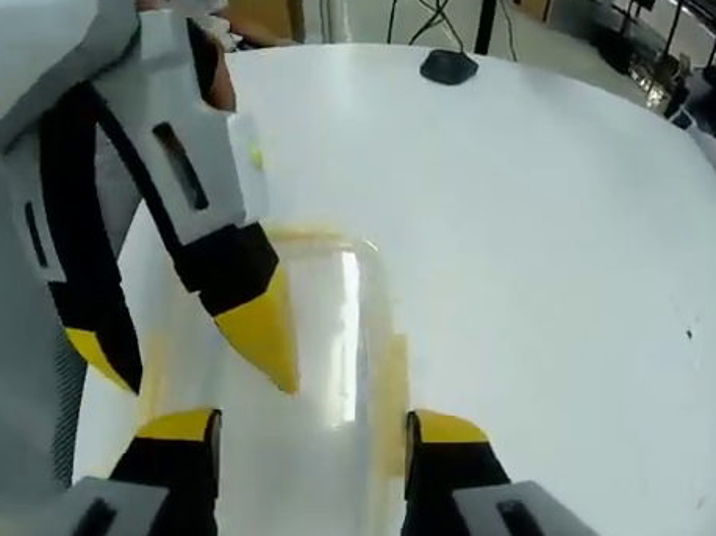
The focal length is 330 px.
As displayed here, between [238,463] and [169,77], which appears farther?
[238,463]

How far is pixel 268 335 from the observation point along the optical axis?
0.334ft

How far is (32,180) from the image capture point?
6.8 centimetres

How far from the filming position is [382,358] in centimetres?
21.2

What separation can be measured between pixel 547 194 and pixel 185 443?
0.355 meters

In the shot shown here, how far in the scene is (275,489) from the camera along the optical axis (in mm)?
165

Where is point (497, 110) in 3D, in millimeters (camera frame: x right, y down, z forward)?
(191, -200, 368)

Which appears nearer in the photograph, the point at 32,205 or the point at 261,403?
the point at 32,205

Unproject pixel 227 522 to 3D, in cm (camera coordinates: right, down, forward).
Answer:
(-7.3, 16.4, 15.0)

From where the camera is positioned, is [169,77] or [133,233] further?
[133,233]

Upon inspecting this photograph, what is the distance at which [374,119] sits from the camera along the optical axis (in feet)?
1.101

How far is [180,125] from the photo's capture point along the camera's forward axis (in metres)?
0.069

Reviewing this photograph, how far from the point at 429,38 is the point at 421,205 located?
2.463 m

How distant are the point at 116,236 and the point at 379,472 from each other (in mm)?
309

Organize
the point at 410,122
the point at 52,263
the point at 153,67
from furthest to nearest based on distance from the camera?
the point at 410,122 → the point at 52,263 → the point at 153,67

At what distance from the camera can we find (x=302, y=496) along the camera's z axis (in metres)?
0.165

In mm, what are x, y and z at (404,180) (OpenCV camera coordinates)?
(43, -78, 290)

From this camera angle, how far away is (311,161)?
0.296m

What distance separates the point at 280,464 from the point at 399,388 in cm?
9.0

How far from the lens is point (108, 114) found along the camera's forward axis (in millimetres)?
63

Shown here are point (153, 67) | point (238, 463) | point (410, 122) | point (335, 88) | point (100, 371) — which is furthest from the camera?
point (335, 88)

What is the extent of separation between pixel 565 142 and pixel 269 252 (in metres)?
0.424

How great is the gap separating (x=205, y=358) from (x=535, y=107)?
0.503 meters
